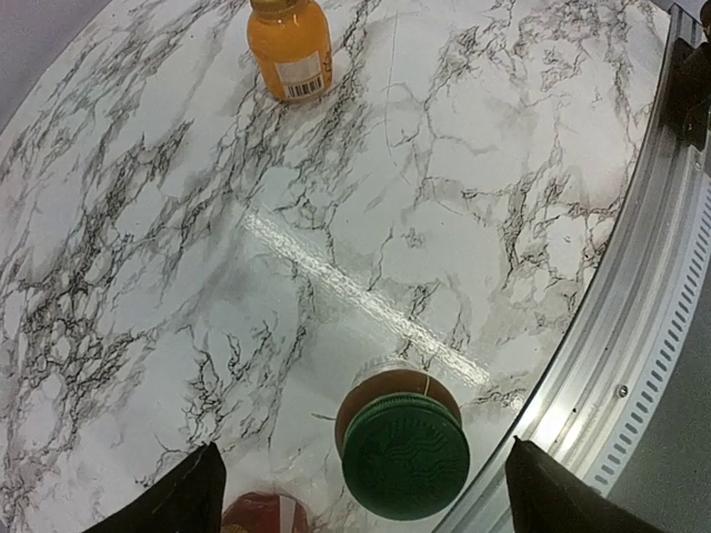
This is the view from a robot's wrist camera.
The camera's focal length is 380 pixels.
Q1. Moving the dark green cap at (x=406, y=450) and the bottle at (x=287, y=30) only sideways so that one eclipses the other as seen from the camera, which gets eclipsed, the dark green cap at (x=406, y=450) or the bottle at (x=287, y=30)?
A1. the bottle

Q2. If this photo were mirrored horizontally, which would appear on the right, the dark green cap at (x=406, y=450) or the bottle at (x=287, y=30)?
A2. the bottle

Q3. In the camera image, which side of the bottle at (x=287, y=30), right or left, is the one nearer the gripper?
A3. right

